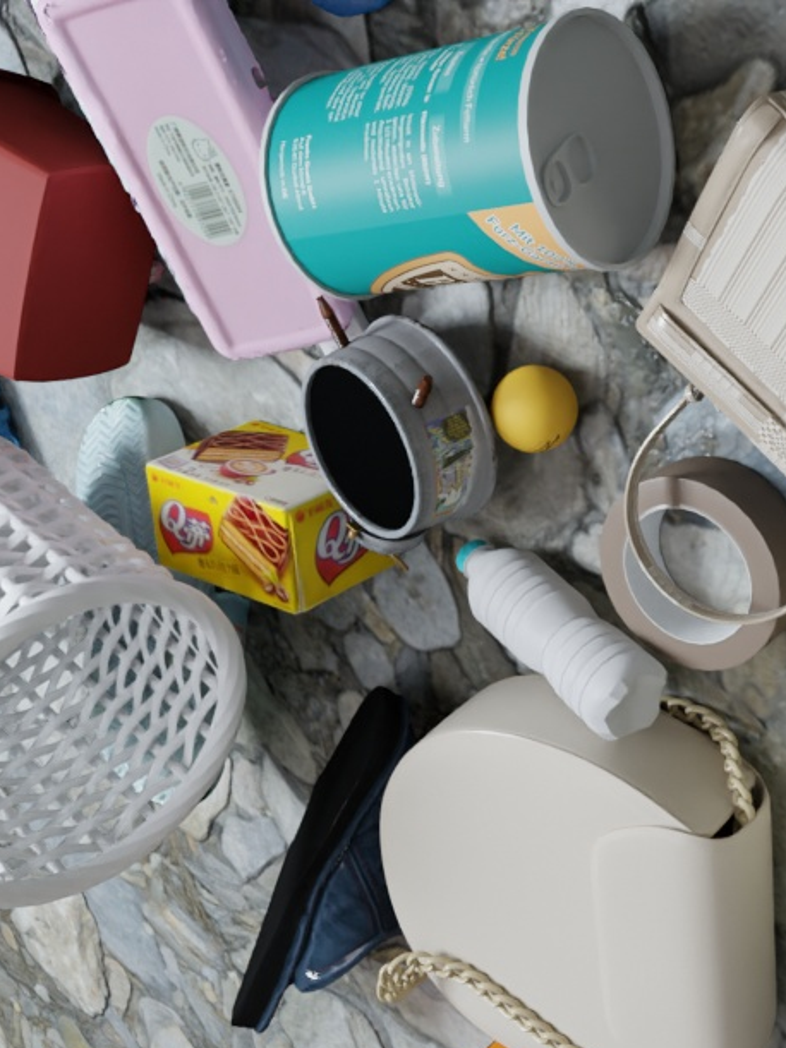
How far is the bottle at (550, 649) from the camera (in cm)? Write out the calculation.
Opposite edges: (463, 545), (654, 721)
Actual size ≈ 12.6 cm
Size in pixels = sqrt((654 - 463)^2 + (721 - 545)^2) = 260 px
Focal length ≈ 1570 px
Depth = focal length * actual size / size in pixels = 1570 * 12.6 / 260 = 76.1 cm
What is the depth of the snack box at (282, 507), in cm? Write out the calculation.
Opposite edges: (163, 563), (324, 478)
Actual size ≈ 9.6 cm
Size in pixels = sqrt((324 - 163)^2 + (563 - 478)^2) = 182 px
Depth = focal length * actual size / size in pixels = 1570 * 9.6 / 182 = 82.8 cm
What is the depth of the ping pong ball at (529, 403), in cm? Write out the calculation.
Opposite edges: (534, 364), (534, 453)
Actual size ≈ 4.1 cm
Size in pixels = 453 - 364 = 89 px
Depth = focal length * actual size / size in pixels = 1570 * 4.1 / 89 = 72.3 cm
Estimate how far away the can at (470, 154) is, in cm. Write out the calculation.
Opposite edges: (263, 180), (673, 133)
Actual size ≈ 17.3 cm
Size in pixels = sqrt((673 - 263)^2 + (180 - 133)^2) = 413 px
Depth = focal length * actual size / size in pixels = 1570 * 17.3 / 413 = 65.8 cm
